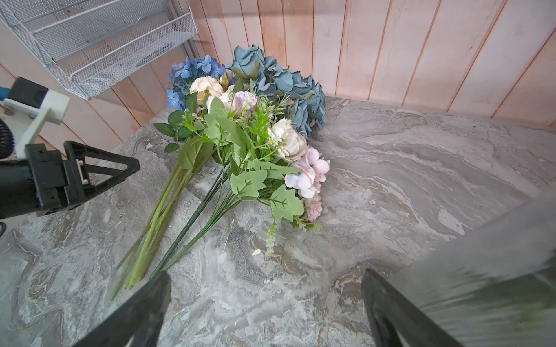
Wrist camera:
the point at x=365, y=33 depth (cm): 38.1
the point at x=220, y=263 depth (cm): 27.2
the point at x=86, y=256 depth (cm): 32.4
the point at x=82, y=153 depth (cm): 22.3
the point at x=228, y=193 depth (cm): 34.0
